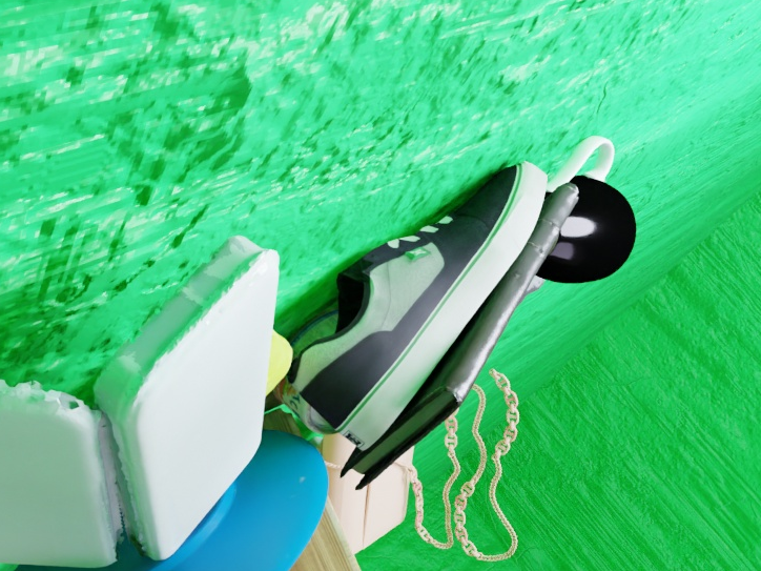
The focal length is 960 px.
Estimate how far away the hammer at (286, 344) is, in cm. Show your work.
Opposite edges: (264, 408), (542, 280)
Physical span across the view: about 25.3 cm
Span in the image = sqrt((542 - 264)^2 + (408 - 280)^2) = 306 px
Depth = focal length * physical span / span in the image = 960 * 25.3 / 306 = 79.4 cm
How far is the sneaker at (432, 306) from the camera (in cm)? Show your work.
Opposite edges: (523, 162), (322, 433)
Physical span across the view: about 21.7 cm
Span in the image = sqrt((523 - 322)^2 + (433 - 162)^2) = 337 px
Depth = focal length * physical span / span in the image = 960 * 21.7 / 337 = 61.8 cm
